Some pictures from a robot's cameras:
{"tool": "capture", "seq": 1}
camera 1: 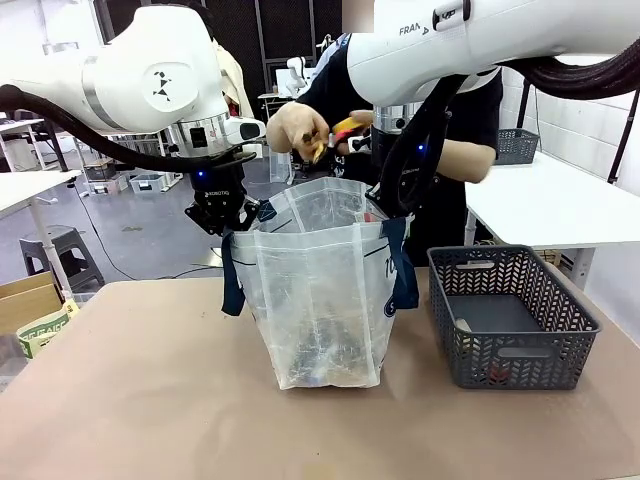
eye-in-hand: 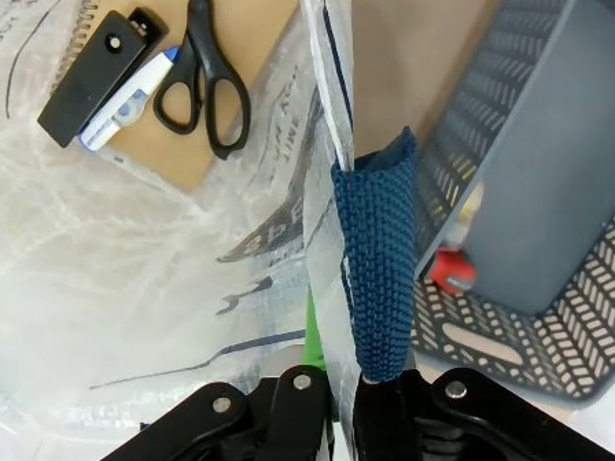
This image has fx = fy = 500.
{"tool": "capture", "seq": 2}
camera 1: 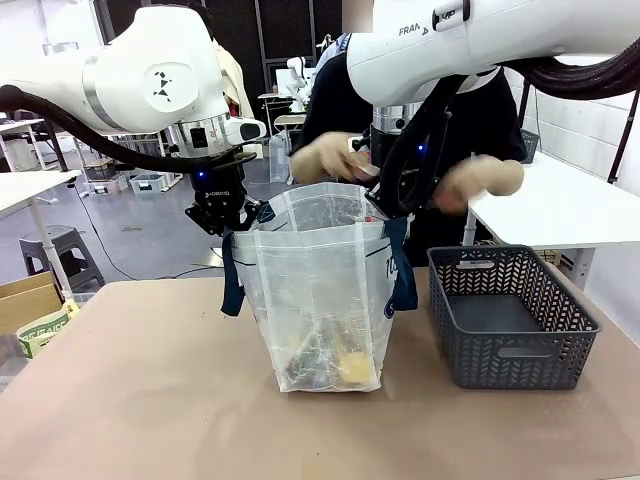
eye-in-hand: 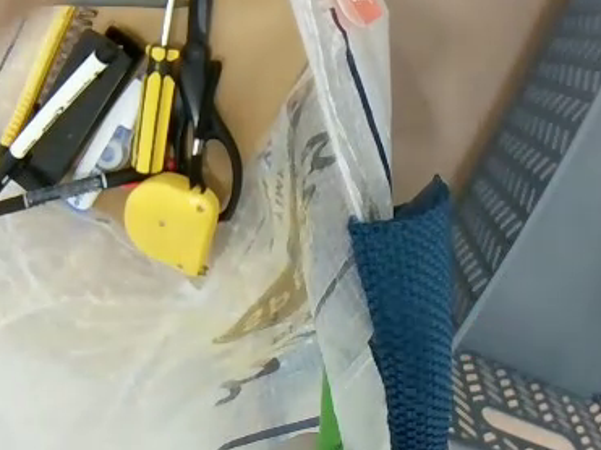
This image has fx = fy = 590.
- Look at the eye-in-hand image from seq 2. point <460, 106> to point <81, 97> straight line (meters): 0.188
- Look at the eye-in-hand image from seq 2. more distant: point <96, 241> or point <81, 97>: point <96, 241>
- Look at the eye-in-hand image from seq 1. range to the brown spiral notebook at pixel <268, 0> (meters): 0.228
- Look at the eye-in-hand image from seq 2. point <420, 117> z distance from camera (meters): 0.302
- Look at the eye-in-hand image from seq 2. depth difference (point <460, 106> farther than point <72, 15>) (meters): 0.051
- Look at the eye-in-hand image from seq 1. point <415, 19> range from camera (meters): 0.342
